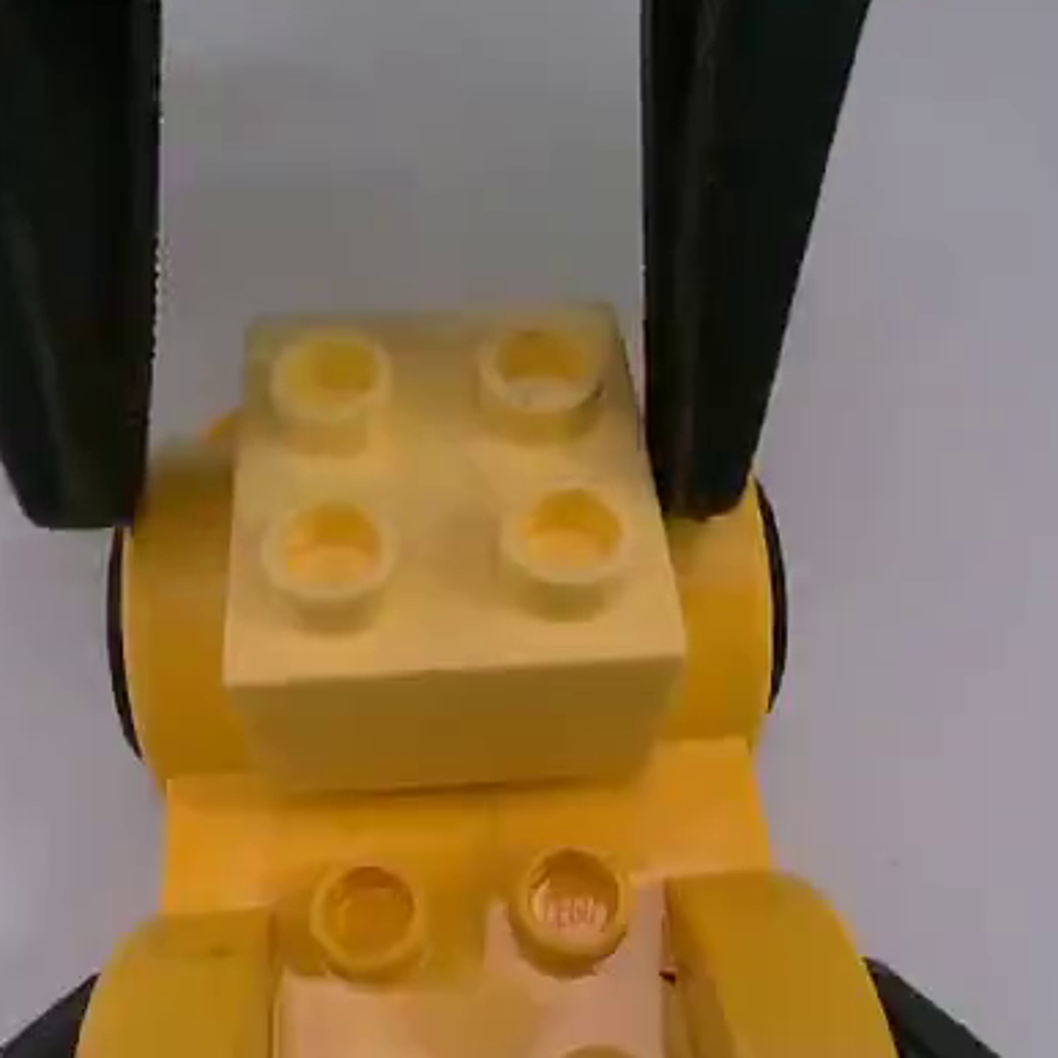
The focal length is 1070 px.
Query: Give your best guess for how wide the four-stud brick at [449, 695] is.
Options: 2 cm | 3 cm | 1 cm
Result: 3 cm
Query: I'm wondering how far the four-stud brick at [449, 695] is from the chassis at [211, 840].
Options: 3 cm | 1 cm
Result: 3 cm
